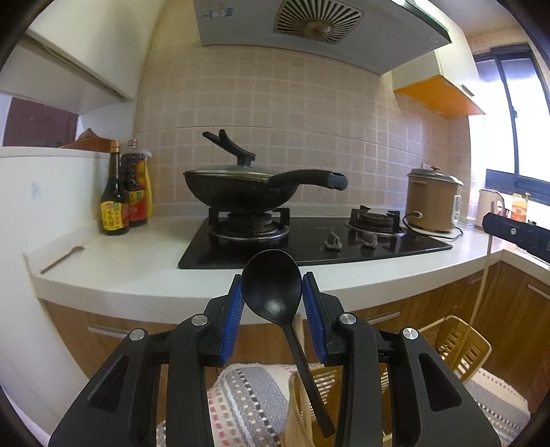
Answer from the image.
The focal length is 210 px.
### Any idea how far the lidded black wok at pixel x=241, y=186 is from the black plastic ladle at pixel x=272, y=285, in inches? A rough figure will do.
Roughly 13 inches.

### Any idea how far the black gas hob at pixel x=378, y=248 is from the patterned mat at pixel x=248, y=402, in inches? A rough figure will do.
Roughly 17 inches.

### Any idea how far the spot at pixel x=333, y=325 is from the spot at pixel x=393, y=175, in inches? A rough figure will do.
Roughly 43 inches.

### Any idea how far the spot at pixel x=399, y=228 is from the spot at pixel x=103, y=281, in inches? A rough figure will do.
Roughly 32 inches.

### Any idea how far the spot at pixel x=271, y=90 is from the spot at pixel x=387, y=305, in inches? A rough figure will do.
Roughly 33 inches.

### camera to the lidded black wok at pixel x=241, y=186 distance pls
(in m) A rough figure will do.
Roughly 0.43 metres.

